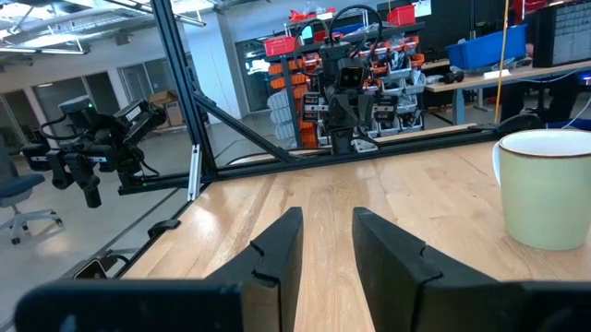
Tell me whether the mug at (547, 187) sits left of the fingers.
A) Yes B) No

B

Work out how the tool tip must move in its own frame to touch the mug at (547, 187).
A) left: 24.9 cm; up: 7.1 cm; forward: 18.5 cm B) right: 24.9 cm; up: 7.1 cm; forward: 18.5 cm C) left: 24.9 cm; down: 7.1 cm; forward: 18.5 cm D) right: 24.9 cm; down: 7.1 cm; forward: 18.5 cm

D

